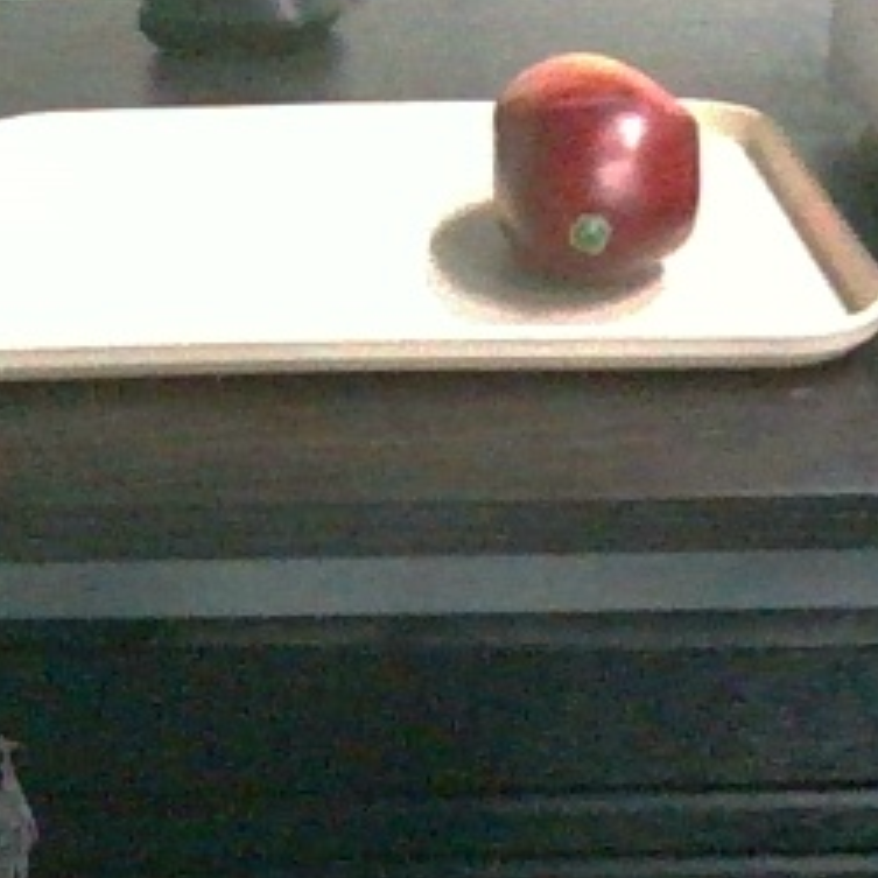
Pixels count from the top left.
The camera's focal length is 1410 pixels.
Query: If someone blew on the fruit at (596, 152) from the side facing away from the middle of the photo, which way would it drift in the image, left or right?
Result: left
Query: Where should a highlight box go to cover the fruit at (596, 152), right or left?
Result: right
